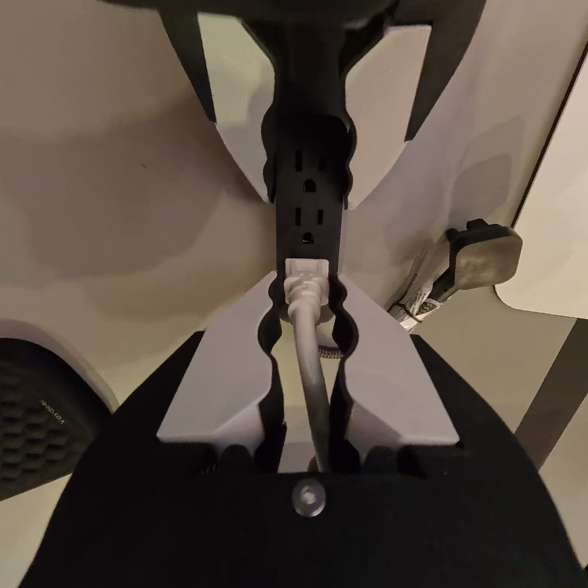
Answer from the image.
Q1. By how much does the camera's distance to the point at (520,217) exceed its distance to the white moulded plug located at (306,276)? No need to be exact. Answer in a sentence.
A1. The offset in depth of the point at (520,217) relative to the white moulded plug located at (306,276) is 2 inches.

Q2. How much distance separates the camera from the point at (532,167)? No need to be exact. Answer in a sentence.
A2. The point at (532,167) appears at a camera distance of 7 inches.

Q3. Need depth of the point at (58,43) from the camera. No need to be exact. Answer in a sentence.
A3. Relative to the camera, the point at (58,43) sits at a depth of 6 inches.

